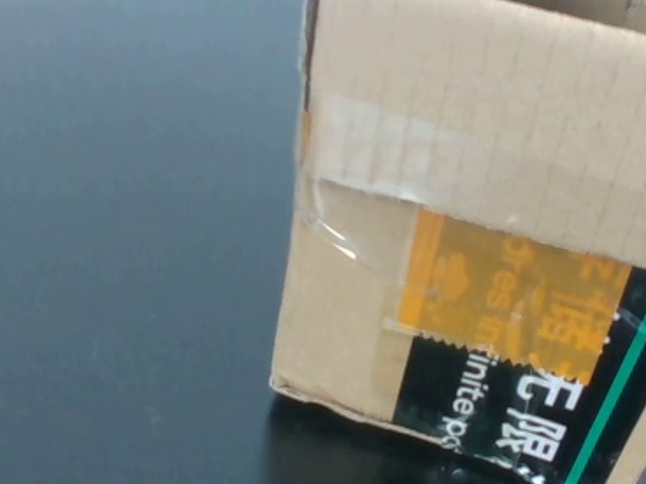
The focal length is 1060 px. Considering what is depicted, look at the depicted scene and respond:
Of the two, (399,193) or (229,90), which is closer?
(399,193)

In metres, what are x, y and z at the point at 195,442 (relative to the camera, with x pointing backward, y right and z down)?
(-0.284, -0.034, 0.054)

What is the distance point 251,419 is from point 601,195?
11.8 cm

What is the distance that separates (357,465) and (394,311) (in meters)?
0.05

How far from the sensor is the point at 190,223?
1.187 feet

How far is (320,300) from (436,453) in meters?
0.06

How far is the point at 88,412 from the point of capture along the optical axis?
0.29 m

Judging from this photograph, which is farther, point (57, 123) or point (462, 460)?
point (57, 123)

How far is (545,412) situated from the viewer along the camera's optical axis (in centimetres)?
26.9

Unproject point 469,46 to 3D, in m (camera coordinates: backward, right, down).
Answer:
(-0.219, 0.030, -0.039)

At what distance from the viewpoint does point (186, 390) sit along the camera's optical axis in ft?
0.98

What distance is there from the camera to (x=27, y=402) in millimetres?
290

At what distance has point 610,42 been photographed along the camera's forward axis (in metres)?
0.21

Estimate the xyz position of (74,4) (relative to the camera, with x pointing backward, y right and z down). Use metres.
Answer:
(-0.480, -0.108, -0.103)

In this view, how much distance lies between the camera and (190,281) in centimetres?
33.8

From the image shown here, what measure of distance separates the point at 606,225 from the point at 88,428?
146 millimetres

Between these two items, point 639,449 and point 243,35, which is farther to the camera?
point 243,35

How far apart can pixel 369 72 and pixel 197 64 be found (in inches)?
9.17

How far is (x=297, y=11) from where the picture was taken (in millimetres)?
500

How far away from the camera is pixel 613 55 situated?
21.0 centimetres

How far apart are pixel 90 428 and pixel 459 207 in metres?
0.12
